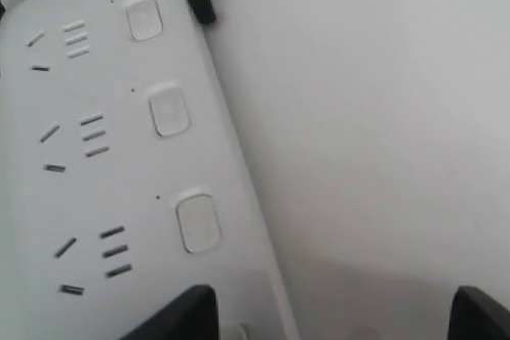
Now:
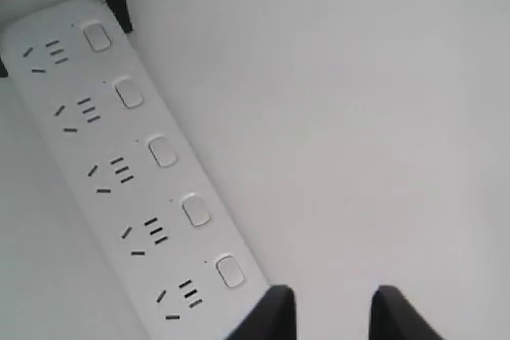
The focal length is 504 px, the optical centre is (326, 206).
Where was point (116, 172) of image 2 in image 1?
[107, 255]
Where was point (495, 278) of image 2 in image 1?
out of view
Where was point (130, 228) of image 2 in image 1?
out of view
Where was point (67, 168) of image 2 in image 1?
[28, 239]
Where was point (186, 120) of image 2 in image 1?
[271, 171]
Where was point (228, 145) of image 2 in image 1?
[338, 223]
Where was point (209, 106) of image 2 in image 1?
[317, 148]
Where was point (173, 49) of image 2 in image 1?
[275, 52]
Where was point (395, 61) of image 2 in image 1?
out of view
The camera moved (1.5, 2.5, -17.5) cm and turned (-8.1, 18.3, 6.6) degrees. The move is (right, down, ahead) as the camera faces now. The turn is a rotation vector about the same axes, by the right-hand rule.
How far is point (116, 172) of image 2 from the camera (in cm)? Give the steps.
In image 1: (107, 255)
Lens distortion: small
Corrected for the turn = (107, 255) rotated by (8.1, -18.3, -6.6) degrees = (-116, 227)
Parallax in x = -116 - 116 = -232 px
Pixels from centre = -116 - 326 = -442 px
Depth = (focal length * move right - pixels from centre * move ahead) / parallax = (504 * 1.5 - (-442) * (-17.5)) / (-232) = (756 - 7735) / (-232) = -6979 / (-232) = 30.1 cm
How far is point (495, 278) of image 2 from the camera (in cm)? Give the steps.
In image 1: out of view, so can't triangulate
Estimated depth: about 34.9 cm
